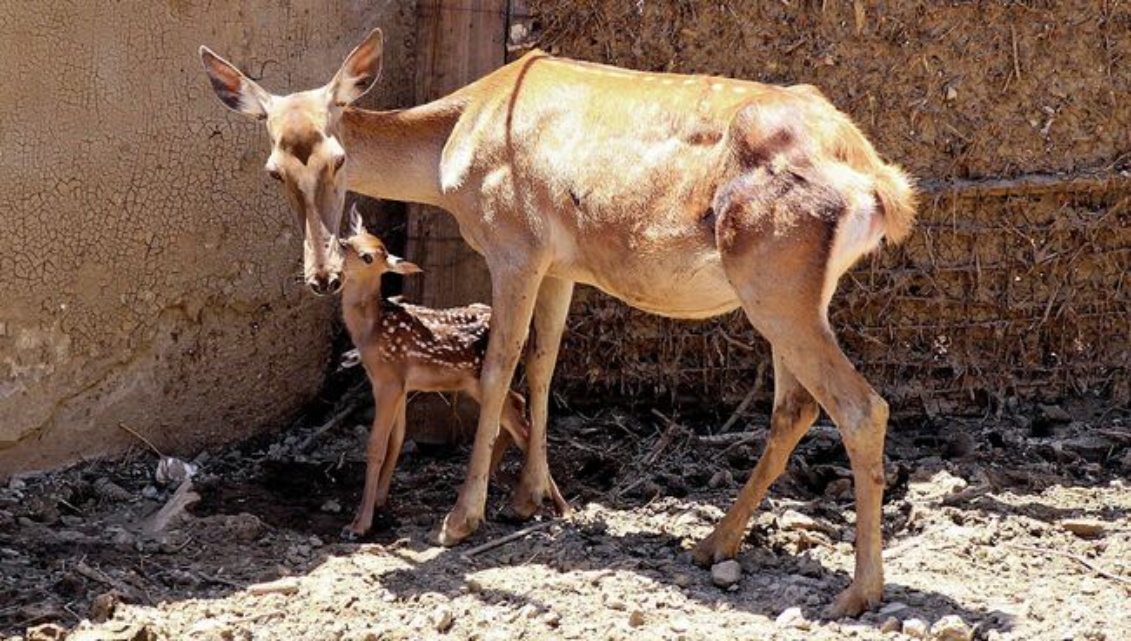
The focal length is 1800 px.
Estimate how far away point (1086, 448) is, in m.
8.258
